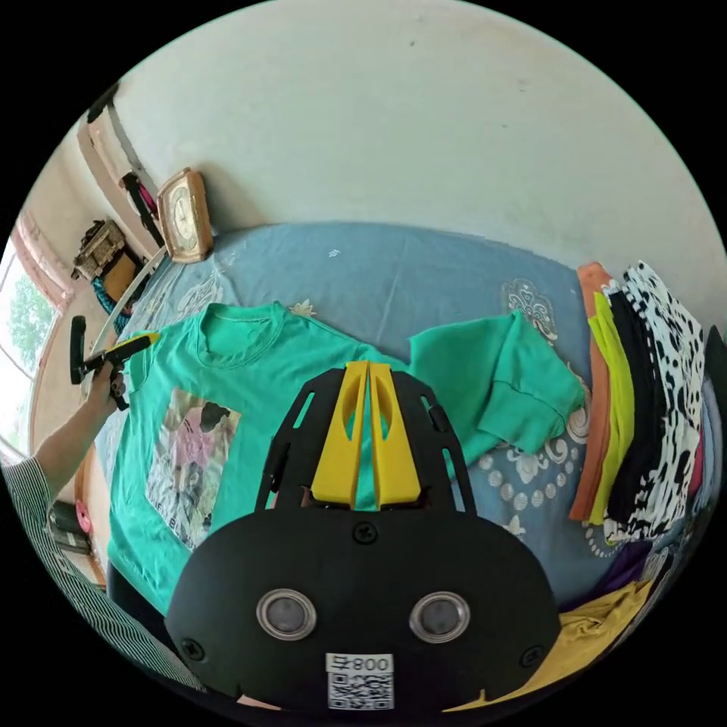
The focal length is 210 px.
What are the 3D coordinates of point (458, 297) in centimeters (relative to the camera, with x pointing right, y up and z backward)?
(22.3, 18.2, -48.0)

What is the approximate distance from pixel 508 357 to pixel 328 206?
822 mm

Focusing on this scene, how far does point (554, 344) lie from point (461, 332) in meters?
0.267

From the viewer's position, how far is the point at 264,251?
2.372 ft

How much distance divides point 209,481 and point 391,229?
0.912 metres

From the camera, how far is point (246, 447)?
1.338 ft

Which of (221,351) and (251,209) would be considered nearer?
(221,351)

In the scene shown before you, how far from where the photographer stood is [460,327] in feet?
1.278

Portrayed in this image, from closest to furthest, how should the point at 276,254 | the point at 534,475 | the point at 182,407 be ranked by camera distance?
the point at 534,475
the point at 182,407
the point at 276,254

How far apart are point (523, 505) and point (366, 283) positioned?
2.034 ft

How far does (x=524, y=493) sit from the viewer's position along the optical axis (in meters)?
0.288

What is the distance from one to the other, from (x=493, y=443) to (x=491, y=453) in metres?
0.024

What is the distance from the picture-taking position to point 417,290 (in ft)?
1.658

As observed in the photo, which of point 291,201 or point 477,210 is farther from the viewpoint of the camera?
point 291,201

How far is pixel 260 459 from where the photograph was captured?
39.2cm

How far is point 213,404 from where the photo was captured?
469 millimetres

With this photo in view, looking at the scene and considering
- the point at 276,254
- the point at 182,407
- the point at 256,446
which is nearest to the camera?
the point at 256,446

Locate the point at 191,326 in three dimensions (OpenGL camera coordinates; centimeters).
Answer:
(-65.7, 16.5, -62.3)

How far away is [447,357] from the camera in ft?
1.199

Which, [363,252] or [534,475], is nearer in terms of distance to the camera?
[534,475]

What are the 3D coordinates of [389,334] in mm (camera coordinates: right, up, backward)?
(48, 82, -468)

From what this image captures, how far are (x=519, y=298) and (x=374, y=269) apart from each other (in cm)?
40.2

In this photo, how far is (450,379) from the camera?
360 mm
